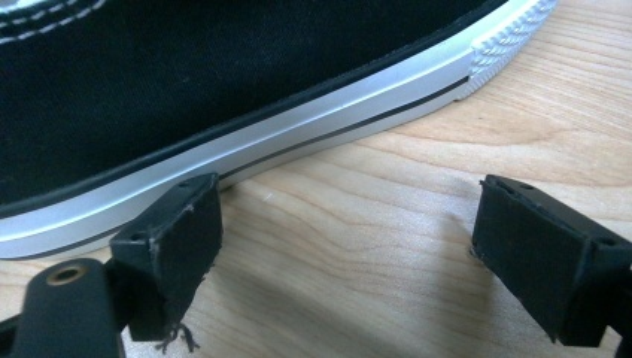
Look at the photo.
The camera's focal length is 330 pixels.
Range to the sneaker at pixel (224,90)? 0.079 metres
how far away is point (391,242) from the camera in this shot 0.101 metres
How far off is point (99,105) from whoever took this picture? 0.068 metres
